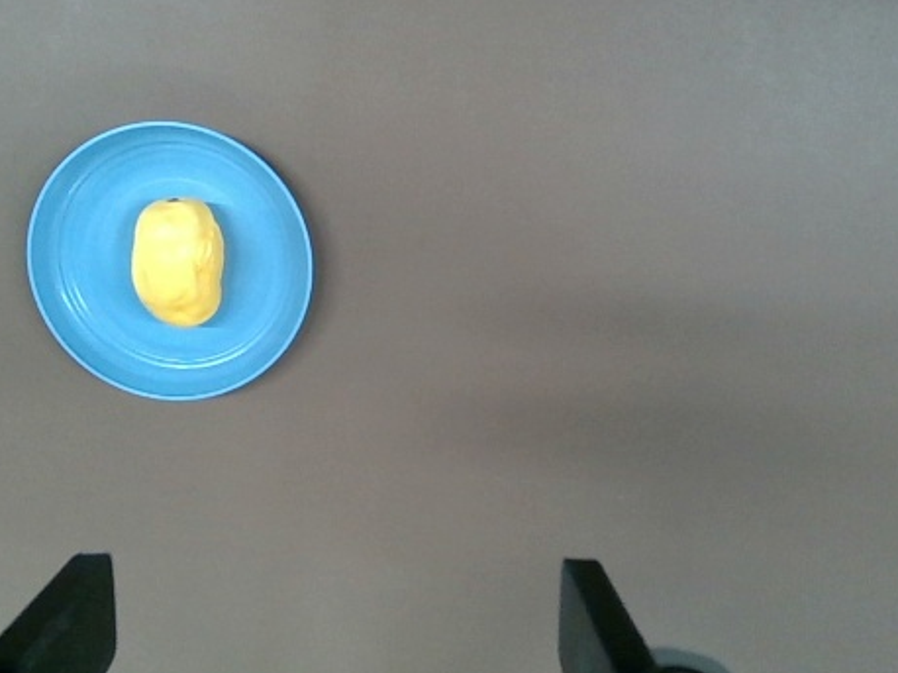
- Is the potato too wide for the fingers, given they open to 9.1 cm? Reply YES or NO.
- NO
- Which way must the potato move to be centred horizontally in the photo, right or left?
- right
- Does the blue plate seen at (85, 295) have to move left or right to be centred horizontally in the picture?
- right
